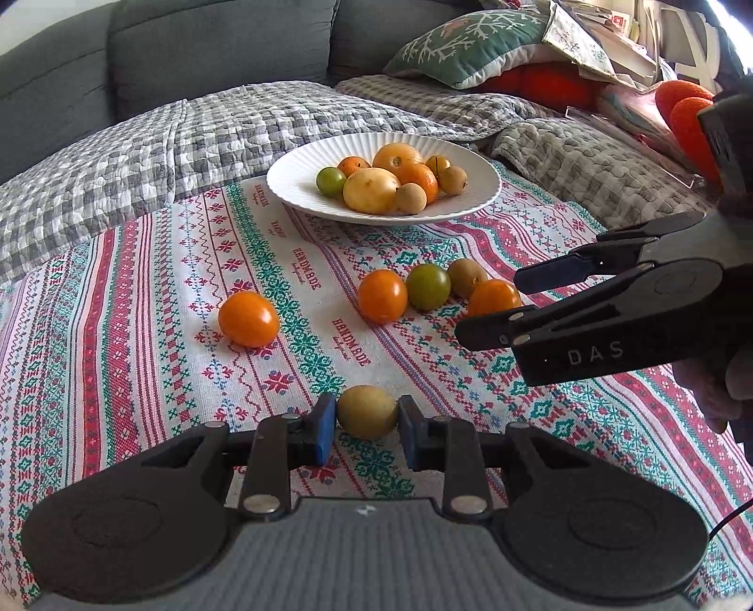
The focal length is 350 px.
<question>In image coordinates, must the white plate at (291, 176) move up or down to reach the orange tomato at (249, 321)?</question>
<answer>down</answer>
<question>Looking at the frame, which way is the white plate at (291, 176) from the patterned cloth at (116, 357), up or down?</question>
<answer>up</answer>
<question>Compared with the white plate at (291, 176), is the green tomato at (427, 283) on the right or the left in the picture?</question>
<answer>right</answer>
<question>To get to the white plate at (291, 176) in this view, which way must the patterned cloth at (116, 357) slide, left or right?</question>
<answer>right</answer>
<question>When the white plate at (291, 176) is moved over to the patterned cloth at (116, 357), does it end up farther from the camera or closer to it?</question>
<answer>closer</answer>
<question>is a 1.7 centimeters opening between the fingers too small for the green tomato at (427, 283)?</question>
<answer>Yes</answer>
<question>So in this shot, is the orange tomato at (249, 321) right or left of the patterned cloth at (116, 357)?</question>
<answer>right</answer>
